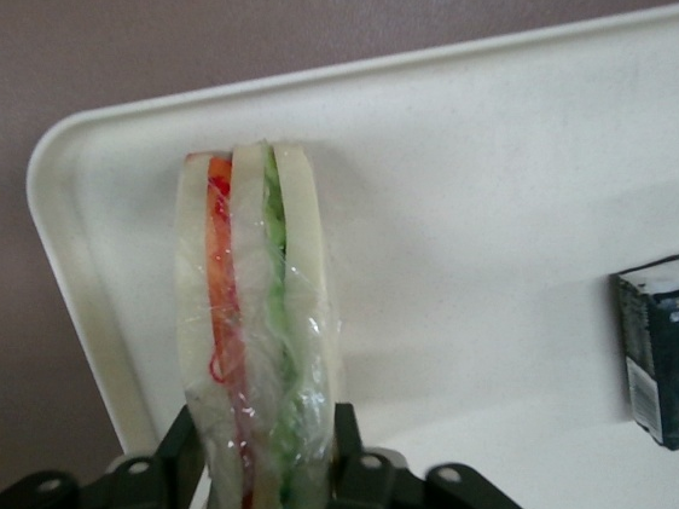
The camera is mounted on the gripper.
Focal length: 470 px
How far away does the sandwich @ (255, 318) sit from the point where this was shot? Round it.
13 centimetres
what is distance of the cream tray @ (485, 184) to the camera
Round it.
19 centimetres
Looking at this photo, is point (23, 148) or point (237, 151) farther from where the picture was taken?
point (23, 148)
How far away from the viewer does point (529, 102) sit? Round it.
18 centimetres
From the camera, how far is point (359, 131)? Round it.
18 centimetres
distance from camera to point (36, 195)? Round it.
18 centimetres
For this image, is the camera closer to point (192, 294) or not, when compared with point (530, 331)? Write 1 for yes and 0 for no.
1
